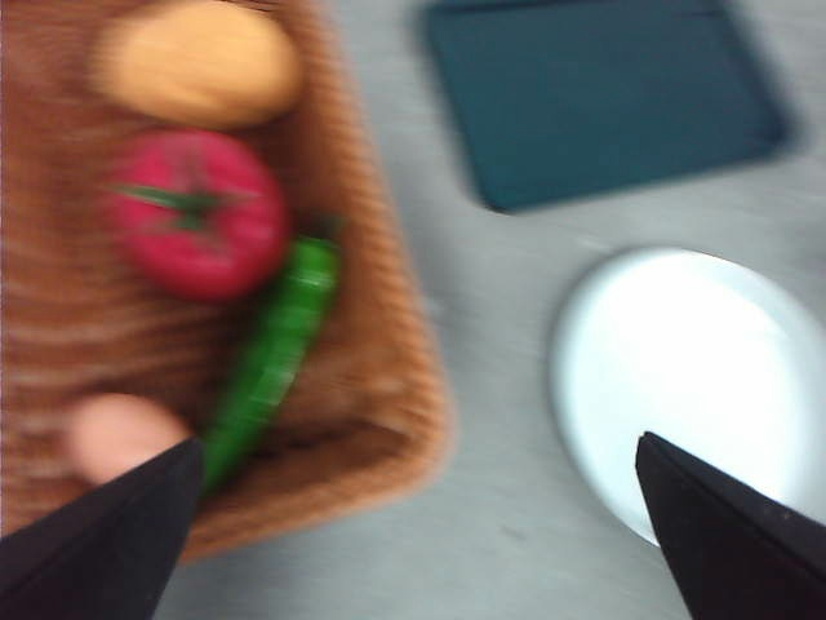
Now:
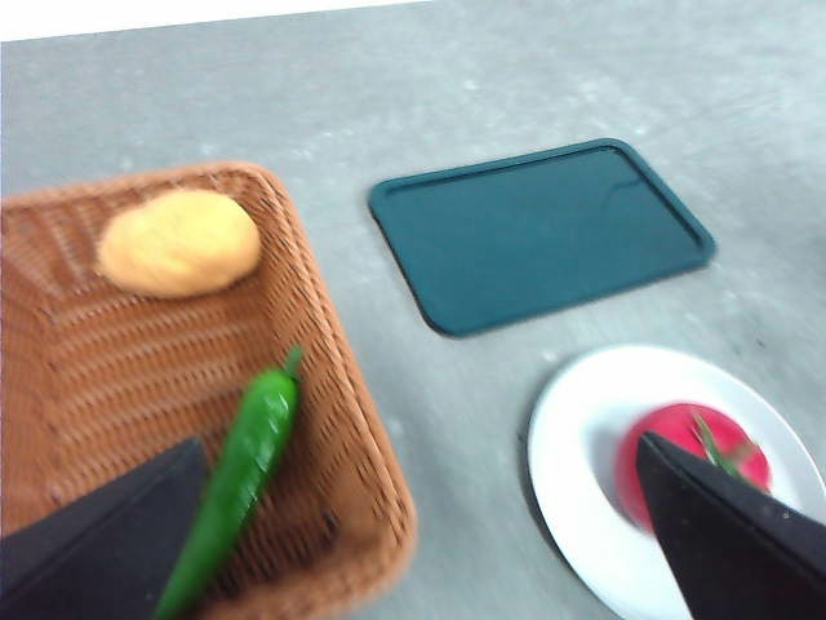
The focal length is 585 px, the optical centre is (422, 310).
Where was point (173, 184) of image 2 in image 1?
out of view
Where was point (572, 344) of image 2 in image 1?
[621, 235]
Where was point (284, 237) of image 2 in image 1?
[333, 77]
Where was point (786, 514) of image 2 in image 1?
on the gripper
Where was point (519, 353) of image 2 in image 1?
[567, 238]
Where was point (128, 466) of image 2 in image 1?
[160, 319]
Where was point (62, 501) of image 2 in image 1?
[94, 349]
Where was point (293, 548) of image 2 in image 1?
[325, 418]
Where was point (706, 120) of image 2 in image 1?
out of view
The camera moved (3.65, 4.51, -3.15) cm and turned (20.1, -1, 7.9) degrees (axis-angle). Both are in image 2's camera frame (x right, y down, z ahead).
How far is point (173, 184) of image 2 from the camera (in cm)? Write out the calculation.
Match in image 1: out of view, so can't triangulate
Estimated depth ≈ 38.8 cm
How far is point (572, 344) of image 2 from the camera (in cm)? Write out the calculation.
Match in image 1: (621, 235)
Lens distortion: small
With the camera's turn undone = (621, 235) rotated by (-20.1, 1, -7.9) degrees = (636, 414)
Disparity in y = 414 − 344 = 70 px
Pixels from centre = 414 − 310 = 104 px
Depth = (focal length × move down − pixels from centre × move ahead) ÷ disparity = (585 × 4.51 − 104 × (-3.15)) ÷ 70 = (2638.35 − (-327.6)) ÷ 70 = 2965.95 ÷ 70 = 42.4 cm
